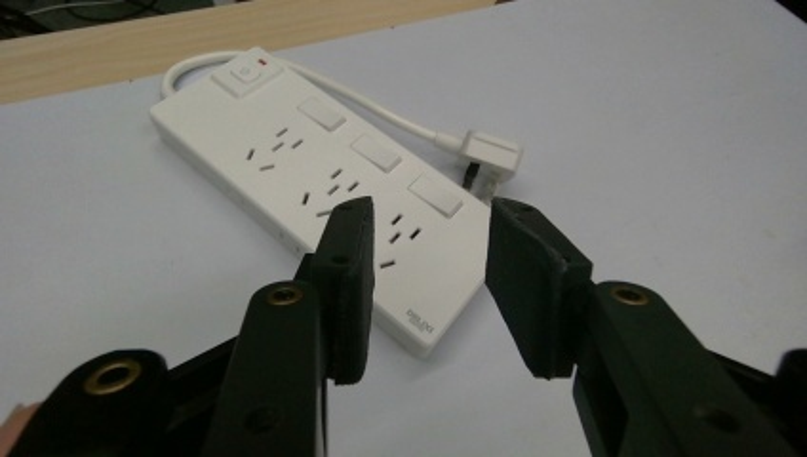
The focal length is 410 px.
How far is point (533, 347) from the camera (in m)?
0.086
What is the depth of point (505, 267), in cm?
10.0
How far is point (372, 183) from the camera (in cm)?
23.4
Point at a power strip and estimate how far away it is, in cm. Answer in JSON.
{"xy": [284, 147], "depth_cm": 24.0}
